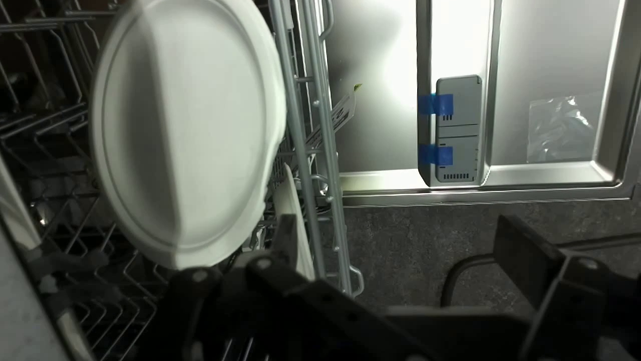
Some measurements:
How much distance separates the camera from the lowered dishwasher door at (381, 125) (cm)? 72.8
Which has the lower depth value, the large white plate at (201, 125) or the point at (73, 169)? large white plate at (201, 125)
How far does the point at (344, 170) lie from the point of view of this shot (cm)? 77.6
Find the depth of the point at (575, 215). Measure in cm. 95.3
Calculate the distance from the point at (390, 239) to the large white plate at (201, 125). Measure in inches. 34.3
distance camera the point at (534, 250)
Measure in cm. 13.1
